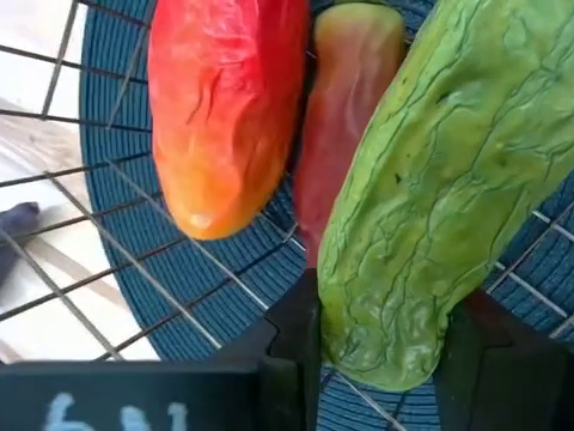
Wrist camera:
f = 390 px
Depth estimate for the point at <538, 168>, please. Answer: Estimated at 6.3 cm.
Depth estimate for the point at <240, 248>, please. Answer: Estimated at 21.4 cm.
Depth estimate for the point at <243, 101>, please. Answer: Estimated at 14.1 cm.
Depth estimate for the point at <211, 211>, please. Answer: Estimated at 15.4 cm.
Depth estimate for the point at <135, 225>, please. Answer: Estimated at 25.7 cm.
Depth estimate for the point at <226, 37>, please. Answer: Estimated at 13.5 cm.
